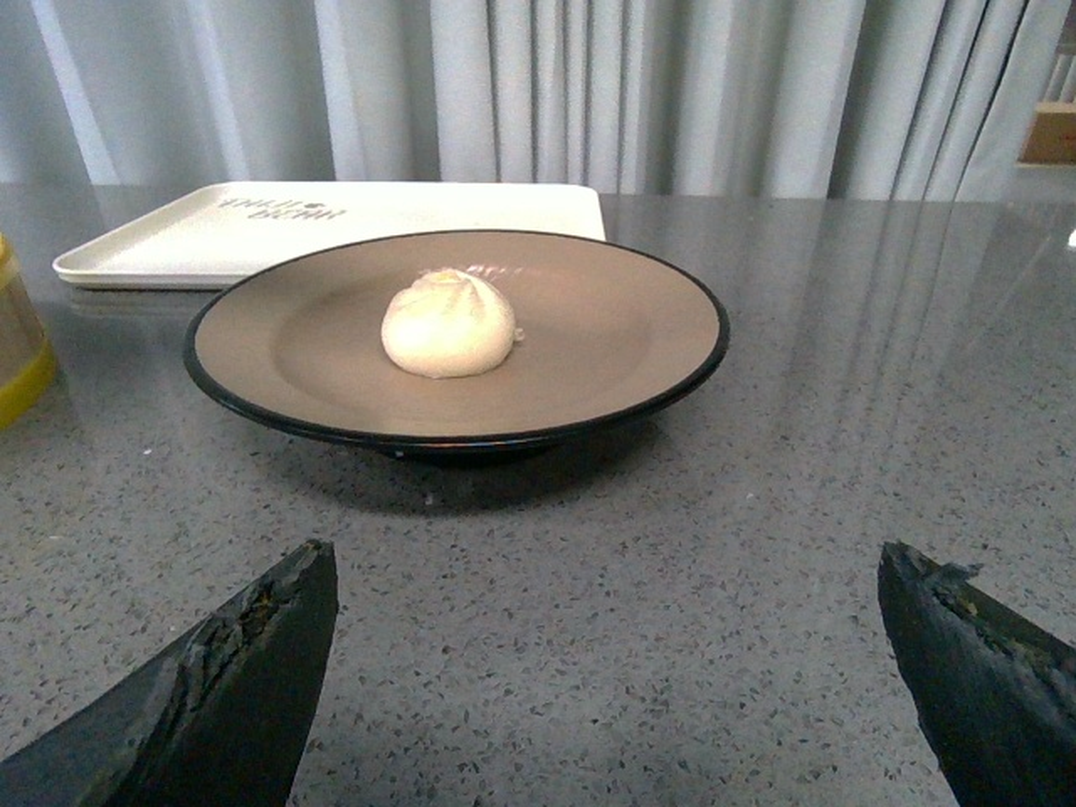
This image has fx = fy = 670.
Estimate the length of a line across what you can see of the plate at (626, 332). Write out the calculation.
Actual span ≈ 20.6 cm
Opposite edges: (185, 353), (728, 332)
Apparent span = √((728 - 185)² + (353 - 332)²) = 543 px
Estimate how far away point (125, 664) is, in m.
0.182
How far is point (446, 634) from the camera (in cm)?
19.1
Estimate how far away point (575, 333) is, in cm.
32.2
